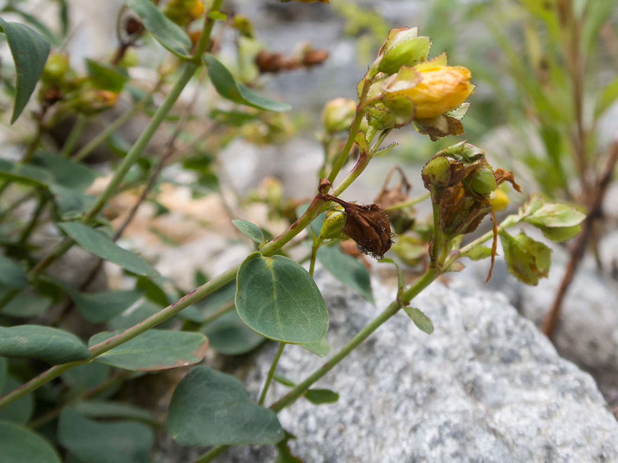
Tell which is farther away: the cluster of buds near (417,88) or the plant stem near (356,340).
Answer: That's the plant stem.
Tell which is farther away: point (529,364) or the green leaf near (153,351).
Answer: That's point (529,364).
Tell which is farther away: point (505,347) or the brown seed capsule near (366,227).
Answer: That's point (505,347).
